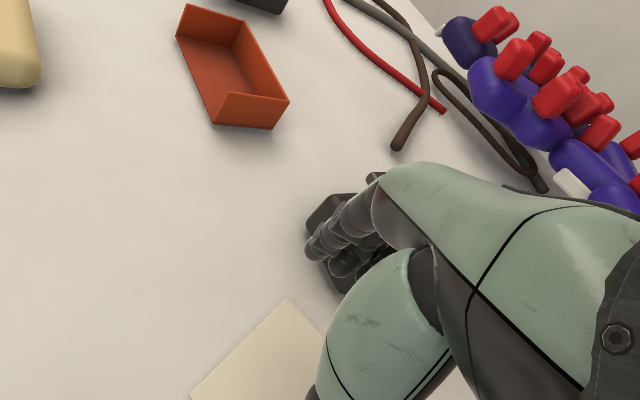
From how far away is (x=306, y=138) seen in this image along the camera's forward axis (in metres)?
0.406

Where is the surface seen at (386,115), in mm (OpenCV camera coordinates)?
(94, -119, 552)

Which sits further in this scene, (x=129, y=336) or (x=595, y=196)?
(x=595, y=196)

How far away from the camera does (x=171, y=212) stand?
26.3cm

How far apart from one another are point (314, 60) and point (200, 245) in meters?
0.357

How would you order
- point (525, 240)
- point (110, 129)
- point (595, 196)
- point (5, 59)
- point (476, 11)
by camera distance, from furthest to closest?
point (476, 11)
point (595, 196)
point (110, 129)
point (5, 59)
point (525, 240)

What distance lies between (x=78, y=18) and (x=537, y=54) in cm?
75.3

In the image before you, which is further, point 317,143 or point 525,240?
point 317,143

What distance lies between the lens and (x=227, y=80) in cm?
38.2

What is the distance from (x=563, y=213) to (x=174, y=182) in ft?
0.845

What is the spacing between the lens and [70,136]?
25.6cm

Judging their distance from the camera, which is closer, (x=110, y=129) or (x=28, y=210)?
(x=28, y=210)

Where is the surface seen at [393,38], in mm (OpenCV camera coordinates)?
(152, -333, 805)

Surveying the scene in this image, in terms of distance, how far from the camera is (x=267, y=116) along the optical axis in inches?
14.09

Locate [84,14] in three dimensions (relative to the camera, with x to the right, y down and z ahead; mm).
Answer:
(-202, -159, 334)

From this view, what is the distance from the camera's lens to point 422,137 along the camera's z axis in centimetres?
57.5

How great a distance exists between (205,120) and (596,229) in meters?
0.318

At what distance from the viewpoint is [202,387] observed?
0.206m

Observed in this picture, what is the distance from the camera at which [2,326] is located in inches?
6.99

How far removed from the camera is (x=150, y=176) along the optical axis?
0.271m

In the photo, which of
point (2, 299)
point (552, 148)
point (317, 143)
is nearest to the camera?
point (2, 299)

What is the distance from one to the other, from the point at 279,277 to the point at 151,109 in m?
0.168

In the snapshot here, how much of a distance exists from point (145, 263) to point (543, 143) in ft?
1.868
